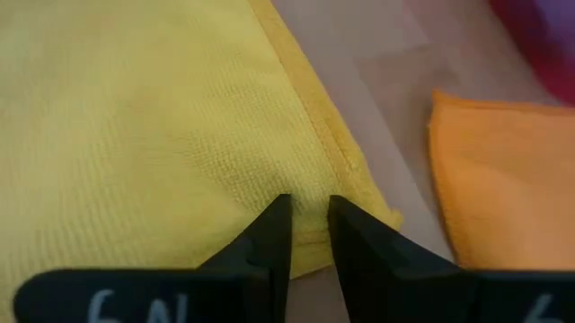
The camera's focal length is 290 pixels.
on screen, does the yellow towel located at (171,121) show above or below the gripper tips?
Above
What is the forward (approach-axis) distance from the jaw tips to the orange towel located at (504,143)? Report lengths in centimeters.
2.8 centimeters
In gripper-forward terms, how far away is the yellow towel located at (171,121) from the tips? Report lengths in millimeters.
19 millimeters
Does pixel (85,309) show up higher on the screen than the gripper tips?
No
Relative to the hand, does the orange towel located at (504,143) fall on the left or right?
Right
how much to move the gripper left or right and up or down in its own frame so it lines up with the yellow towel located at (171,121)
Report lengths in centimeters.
Left: 5.8 centimeters and up: 2.9 centimeters
